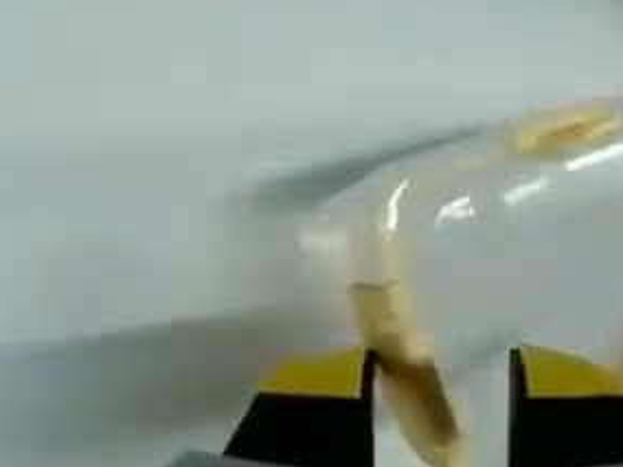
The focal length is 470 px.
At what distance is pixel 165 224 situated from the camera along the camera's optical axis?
15.6cm

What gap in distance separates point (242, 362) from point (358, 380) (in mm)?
73

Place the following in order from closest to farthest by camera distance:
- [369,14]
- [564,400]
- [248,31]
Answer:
1. [564,400]
2. [248,31]
3. [369,14]

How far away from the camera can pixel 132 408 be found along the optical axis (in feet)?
0.480

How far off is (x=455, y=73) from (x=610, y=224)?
110 mm

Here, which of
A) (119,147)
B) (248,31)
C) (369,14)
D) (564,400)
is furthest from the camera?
(369,14)

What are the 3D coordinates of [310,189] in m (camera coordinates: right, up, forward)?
(0.000, 0.017, 0.180)

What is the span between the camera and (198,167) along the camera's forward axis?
161 mm

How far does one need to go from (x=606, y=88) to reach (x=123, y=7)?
332 mm

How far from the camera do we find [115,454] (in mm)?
141

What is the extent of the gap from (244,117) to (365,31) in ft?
0.236

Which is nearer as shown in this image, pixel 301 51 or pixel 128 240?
pixel 128 240

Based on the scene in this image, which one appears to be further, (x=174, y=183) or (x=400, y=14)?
(x=400, y=14)

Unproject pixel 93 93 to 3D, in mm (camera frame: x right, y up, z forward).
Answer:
(-79, 43, 144)

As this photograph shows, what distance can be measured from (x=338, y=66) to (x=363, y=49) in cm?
1.6

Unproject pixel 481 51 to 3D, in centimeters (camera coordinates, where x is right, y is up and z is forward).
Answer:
(9.1, 9.9, 22.6)

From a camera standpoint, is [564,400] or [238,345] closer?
[564,400]

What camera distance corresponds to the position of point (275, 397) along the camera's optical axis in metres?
0.098

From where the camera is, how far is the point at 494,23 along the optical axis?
23.3cm

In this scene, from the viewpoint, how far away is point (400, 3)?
7.96 inches

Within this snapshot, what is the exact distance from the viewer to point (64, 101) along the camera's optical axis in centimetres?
14.0

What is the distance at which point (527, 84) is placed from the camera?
24.2cm

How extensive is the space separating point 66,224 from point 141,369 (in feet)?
0.172
